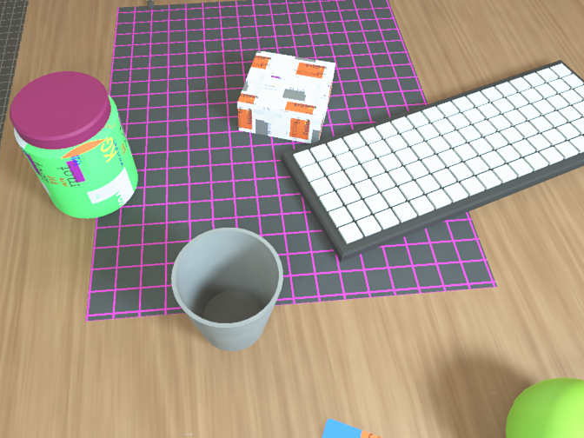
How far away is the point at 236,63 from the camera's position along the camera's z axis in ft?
1.993

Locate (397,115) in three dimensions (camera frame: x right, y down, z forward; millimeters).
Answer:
(112, -111, 553)

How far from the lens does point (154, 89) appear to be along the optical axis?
1.896ft

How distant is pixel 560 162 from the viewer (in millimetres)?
527

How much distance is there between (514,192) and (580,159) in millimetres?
79

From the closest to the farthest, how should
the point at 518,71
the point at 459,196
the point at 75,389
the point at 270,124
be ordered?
the point at 75,389 → the point at 459,196 → the point at 270,124 → the point at 518,71

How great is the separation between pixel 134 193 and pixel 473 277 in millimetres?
328

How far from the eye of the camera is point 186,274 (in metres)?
0.381

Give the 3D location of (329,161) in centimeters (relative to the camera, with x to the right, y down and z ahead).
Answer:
(3.7, -5.7, 51.0)

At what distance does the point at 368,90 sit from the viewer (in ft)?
1.941

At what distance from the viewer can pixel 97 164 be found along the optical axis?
42.1cm

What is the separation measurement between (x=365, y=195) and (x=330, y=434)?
21.4 cm

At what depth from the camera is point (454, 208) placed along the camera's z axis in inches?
19.27

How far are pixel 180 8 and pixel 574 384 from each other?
598mm

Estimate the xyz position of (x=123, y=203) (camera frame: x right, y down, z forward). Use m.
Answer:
(-0.162, -0.015, 0.481)

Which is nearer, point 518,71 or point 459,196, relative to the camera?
point 459,196

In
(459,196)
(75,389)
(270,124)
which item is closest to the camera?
(75,389)

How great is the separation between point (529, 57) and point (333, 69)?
0.261 m

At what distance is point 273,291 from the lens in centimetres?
38.1

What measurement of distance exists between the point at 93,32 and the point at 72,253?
322 millimetres

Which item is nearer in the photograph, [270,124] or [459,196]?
[459,196]

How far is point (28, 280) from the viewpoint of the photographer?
0.440 m
